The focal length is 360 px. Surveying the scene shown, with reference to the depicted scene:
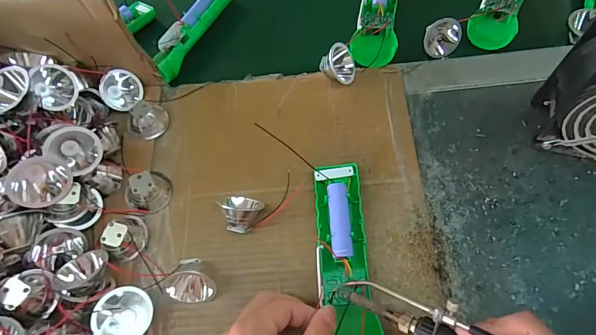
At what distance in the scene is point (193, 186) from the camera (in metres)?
0.376

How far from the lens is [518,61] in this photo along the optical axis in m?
0.365

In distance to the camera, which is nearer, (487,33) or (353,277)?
(353,277)

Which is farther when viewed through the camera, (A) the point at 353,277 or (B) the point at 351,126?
(B) the point at 351,126

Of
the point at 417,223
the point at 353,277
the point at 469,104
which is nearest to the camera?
the point at 353,277

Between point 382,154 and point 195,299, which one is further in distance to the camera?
point 382,154

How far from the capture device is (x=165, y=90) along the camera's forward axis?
416 millimetres

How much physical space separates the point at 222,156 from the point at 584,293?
0.348m

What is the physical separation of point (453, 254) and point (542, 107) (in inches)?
6.70

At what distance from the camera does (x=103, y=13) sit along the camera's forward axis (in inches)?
12.97

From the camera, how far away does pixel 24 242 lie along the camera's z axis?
0.304m

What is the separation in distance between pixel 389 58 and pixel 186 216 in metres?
0.267

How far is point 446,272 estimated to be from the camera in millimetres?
320

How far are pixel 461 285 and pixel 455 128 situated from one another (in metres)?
0.151

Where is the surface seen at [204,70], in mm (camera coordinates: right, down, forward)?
(-225, -236, 883)

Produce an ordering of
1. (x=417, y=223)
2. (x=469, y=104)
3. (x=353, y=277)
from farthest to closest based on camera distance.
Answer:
(x=469, y=104)
(x=417, y=223)
(x=353, y=277)

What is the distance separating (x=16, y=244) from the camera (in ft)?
0.985

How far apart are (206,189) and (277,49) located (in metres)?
0.632

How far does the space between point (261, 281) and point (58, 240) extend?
7.94 inches

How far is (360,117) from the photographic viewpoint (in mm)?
376

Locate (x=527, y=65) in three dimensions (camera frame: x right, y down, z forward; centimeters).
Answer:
(23.6, -10.5, 36.0)

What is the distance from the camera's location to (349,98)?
1.261 feet

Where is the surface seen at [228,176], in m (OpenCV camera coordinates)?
(-0.069, 0.008, 0.375)
